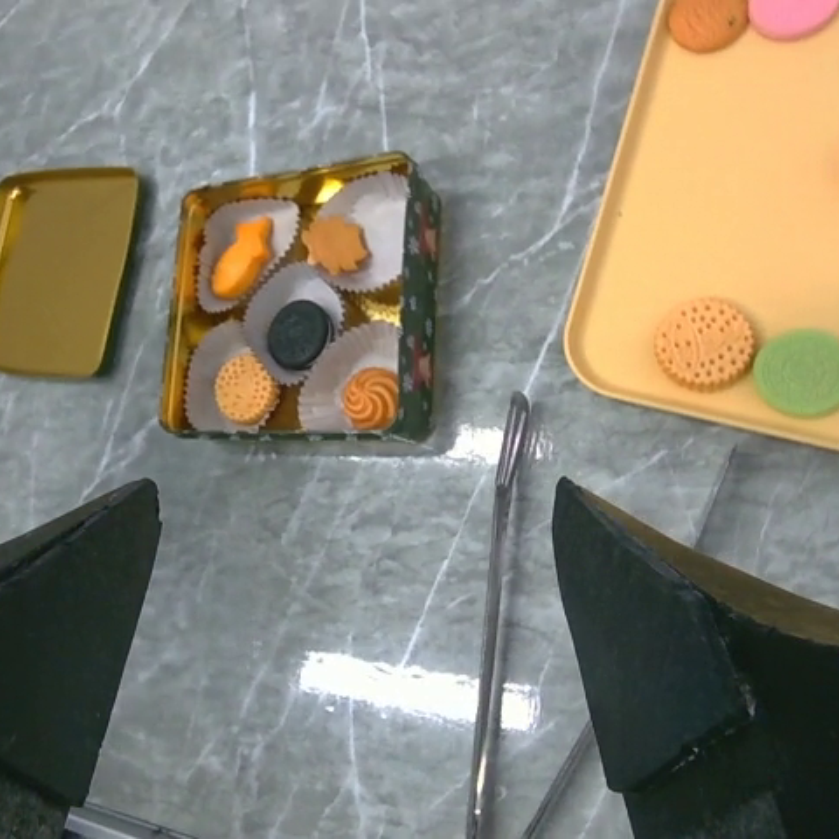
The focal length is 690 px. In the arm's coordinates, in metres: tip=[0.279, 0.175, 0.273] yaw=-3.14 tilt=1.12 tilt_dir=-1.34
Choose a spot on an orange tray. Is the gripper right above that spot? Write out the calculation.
Orange tray: pixel (733, 201)
Where the gripper would land: (568, 531)
Offset right in the image ≈ 0.098 m
Offset up in the image ≈ 0.177 m
Image right, in the arm's axes = (cos(yaw), sin(yaw)) = (cos(-3.14), sin(-3.14)) = (-1.000, -0.002)
Image up, in the arm's axes = (-sin(yaw), cos(yaw)) = (0.002, -1.000)
Move = offset right * image right + offset up * image up = 0.098 * (-1.000, -0.002) + 0.177 * (0.002, -1.000) = (-0.098, -0.177) m
Goal = tip + move = (0.279, 0.175) + (-0.098, -0.177) = (0.181, -0.002) m
Distance to move = sqrt((-0.098)^2 + (-0.177)^2) = 0.202 m
Lined up (within 0.02 m)? 0.202 >= 0.02, so no
